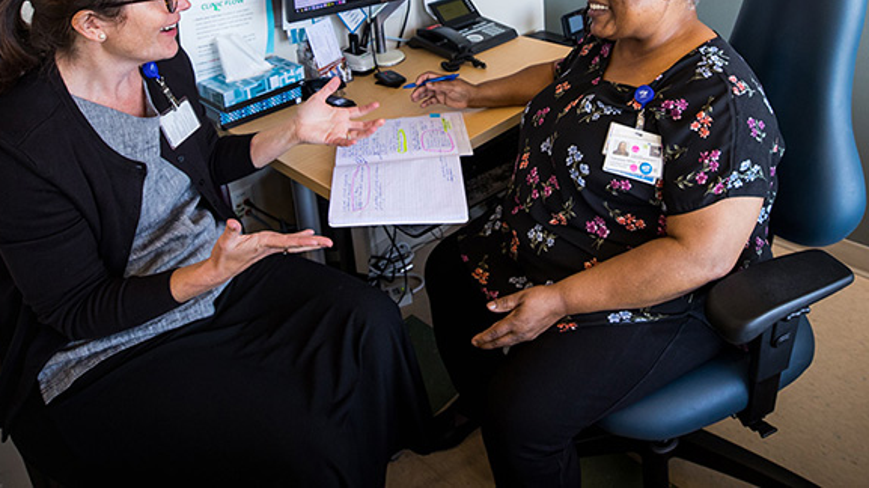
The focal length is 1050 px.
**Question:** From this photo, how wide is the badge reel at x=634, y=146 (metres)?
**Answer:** I'd estimate 0.10 m.

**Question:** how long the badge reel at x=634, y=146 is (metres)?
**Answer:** 0.15 m, roughly.

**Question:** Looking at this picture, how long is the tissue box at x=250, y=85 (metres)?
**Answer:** Approximately 0.22 m.

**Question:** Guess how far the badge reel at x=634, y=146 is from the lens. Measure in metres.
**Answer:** I'd say 1.72 m.

